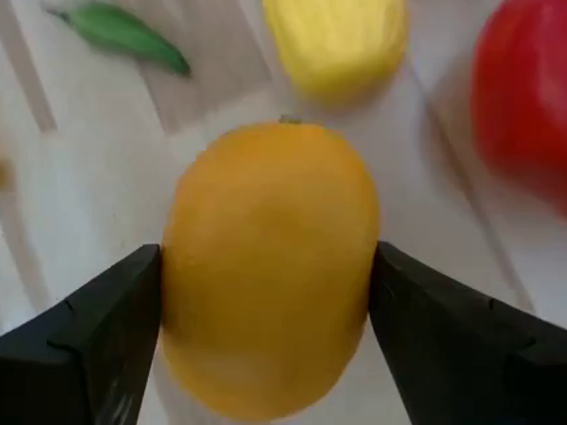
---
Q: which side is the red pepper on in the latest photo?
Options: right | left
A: right
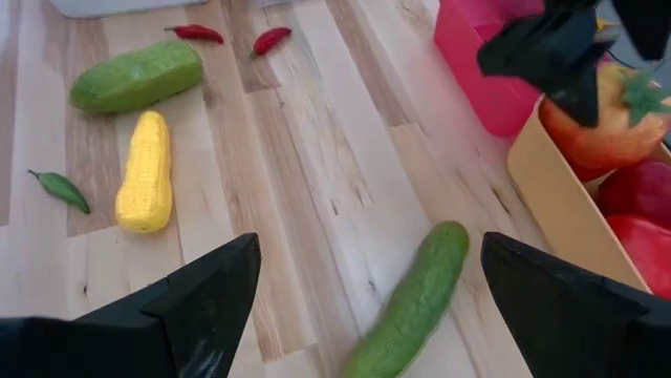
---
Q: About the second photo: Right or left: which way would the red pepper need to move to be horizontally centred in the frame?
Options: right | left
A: left
